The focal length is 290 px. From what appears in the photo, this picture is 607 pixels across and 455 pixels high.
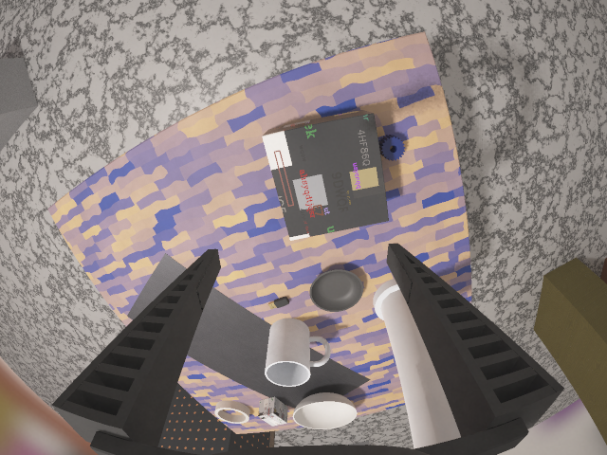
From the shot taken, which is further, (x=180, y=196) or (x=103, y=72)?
(x=103, y=72)

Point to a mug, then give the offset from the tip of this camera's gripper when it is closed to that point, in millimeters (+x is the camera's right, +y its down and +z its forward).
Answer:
[291, 349], offset (-19, 183, 304)

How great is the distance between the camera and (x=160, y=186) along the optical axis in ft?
1.338

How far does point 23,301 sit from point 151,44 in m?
2.272

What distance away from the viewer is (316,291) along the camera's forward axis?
1.572 feet

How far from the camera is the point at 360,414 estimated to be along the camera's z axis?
0.685 meters

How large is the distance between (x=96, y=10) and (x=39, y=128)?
67.8cm

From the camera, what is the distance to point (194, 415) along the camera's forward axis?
52.99 inches

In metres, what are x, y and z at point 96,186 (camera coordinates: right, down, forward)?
(-0.348, -0.069, 0.405)

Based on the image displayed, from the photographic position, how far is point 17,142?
1.055 meters

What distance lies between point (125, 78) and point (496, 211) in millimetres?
1827

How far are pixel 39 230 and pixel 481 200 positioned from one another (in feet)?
8.149

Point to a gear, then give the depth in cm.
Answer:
(395,149), 37.2 cm

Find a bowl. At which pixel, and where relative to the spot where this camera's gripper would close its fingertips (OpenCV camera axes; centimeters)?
[336,290], offset (5.5, 9.2, 33.9)

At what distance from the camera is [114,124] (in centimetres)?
106.6

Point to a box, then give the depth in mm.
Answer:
(328,173), 333 mm

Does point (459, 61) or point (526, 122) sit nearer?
point (459, 61)

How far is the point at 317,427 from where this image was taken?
0.634 meters

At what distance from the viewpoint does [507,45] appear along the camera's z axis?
0.899 m

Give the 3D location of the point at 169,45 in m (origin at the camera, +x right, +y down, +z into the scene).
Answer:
(-0.538, -0.731, 0.934)

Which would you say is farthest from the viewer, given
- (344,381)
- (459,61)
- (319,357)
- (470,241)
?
(470,241)

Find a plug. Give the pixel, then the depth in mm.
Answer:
(279, 302), 488 mm
